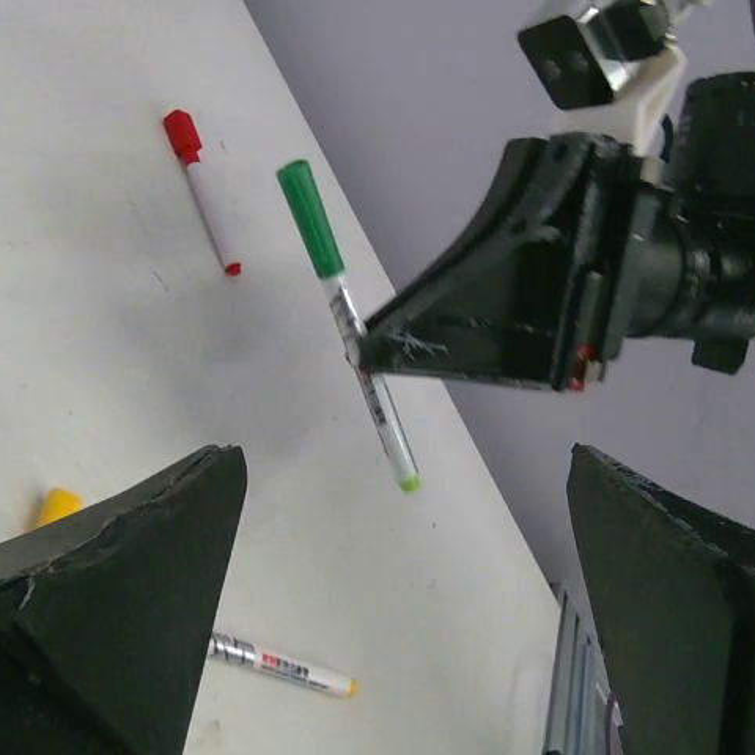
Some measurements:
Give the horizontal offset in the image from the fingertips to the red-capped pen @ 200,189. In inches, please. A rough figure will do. 5 inches left, approximately.
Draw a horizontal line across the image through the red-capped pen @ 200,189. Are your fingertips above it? No.
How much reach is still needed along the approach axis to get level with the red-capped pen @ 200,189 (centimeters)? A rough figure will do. The red-capped pen @ 200,189 is 24 centimeters ahead.
